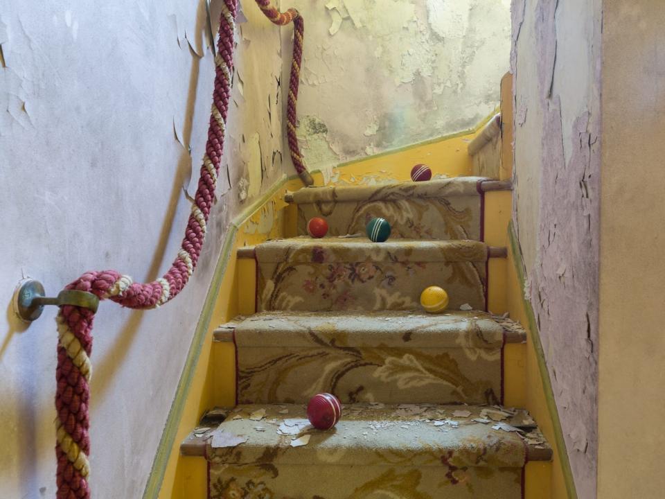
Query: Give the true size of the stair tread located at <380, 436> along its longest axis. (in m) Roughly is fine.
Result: 0.8 metres
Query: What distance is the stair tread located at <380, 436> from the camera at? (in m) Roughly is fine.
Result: 1.3 metres
